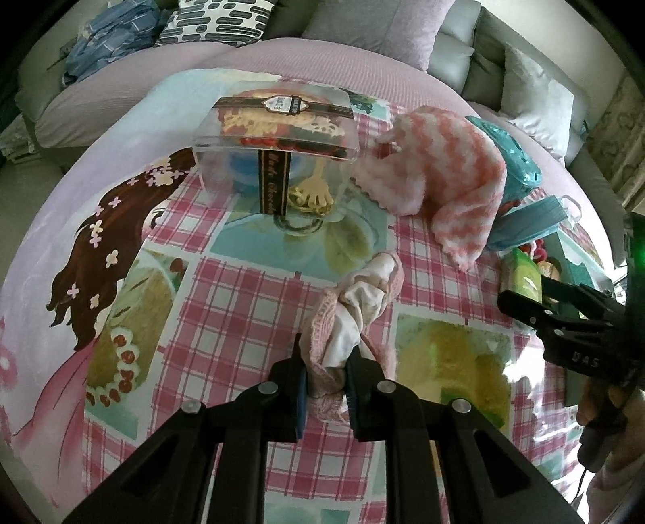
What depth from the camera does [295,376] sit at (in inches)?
3.33

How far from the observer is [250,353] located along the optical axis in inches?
4.79

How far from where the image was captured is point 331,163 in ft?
0.421

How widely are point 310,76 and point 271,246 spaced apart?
0.374 m

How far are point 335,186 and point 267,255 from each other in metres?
0.062

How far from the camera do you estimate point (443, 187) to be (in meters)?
0.163

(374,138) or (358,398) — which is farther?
(374,138)

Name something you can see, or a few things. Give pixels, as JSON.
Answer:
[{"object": "clear plastic box", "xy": [274, 148]}]

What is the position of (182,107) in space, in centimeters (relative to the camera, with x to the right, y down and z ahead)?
(-16.6, -20.2, 20.8)

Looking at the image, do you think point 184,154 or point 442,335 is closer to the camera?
point 442,335

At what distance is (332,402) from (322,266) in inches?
3.24

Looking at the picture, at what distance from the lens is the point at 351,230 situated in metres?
0.172

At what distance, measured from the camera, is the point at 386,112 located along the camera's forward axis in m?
0.279

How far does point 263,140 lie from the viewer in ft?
0.387

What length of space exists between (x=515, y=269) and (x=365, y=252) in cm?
13.8

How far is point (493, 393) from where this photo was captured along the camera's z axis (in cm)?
13.4

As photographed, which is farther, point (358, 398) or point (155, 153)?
point (155, 153)

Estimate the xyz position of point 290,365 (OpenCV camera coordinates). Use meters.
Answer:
(-0.012, 0.035, 0.092)
